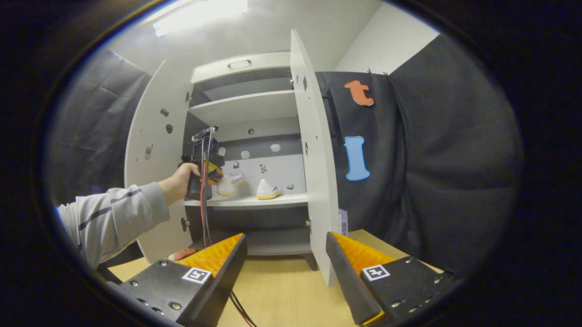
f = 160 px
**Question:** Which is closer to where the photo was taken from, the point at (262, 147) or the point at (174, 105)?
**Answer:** point at (174, 105)

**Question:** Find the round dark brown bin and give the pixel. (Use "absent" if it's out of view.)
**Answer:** absent

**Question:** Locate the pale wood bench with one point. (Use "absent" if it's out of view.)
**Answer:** (284, 288)

